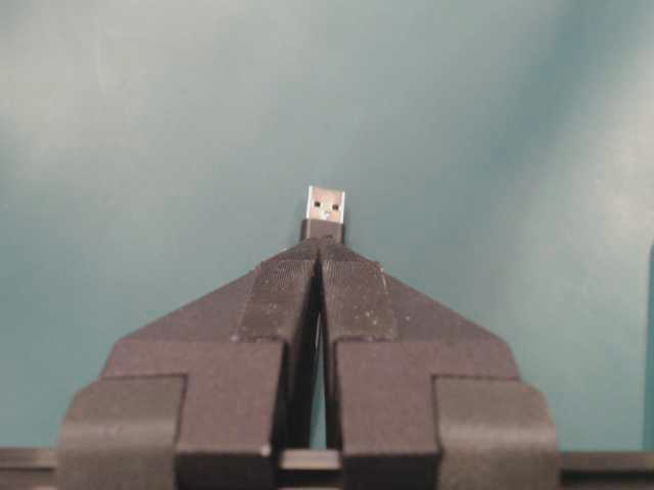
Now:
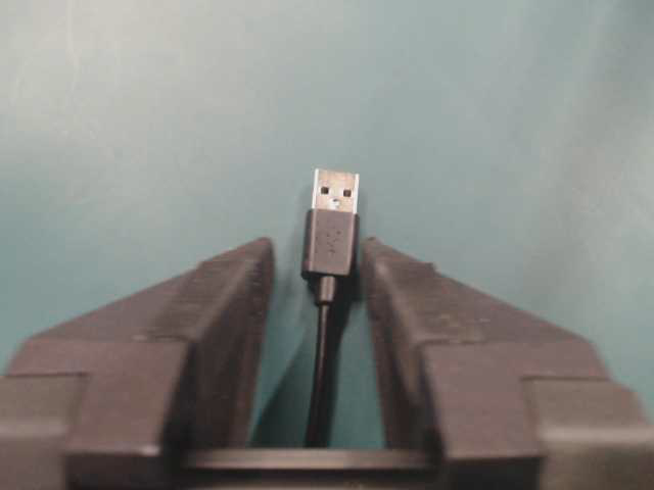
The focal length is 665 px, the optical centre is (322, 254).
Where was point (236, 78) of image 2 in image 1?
[272, 170]
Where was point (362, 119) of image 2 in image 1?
[368, 205]
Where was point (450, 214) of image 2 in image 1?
[436, 281]
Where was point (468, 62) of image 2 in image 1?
[452, 163]
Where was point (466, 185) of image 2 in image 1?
[449, 258]
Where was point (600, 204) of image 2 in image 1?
[555, 276]
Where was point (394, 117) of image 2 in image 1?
[394, 204]
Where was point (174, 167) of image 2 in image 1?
[222, 238]
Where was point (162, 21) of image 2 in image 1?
[216, 125]
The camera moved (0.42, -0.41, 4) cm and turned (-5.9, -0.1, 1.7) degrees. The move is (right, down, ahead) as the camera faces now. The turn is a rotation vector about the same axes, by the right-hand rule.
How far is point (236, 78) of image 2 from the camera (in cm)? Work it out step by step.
Same point in image 1: (272, 170)
Lens distortion: small
With the camera's turn undone = (272, 170) rotated by (5.9, 0.1, -1.7) degrees = (269, 101)
Disparity in x = 269 − 236 = 33 px
Pixels from centre = 269 − 322 = -53 px
Depth = (focal length × move right − pixels from centre × move ahead) ÷ disparity = (665 × 0.42 − (-53) × 4) ÷ 33 = (279.3 − (-212)) ÷ 33 = 491.3 ÷ 33 = 14.9 cm
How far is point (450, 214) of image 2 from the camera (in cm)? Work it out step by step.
Same point in image 1: (436, 281)
Lens distortion: small
With the camera's turn undone = (436, 281) rotated by (5.9, 0.1, -1.7) degrees = (437, 209)
Disparity in x = 437 − 450 = -13 px
Pixels from centre = 437 − 322 = 115 px
Depth = (focal length × move right − pixels from centre × move ahead) ÷ disparity = (665 × 0.42 − 115 × 4) ÷ (-13) = (279.3 − 460) ÷ (-13) = -180.7 ÷ (-13) = 13.9 cm
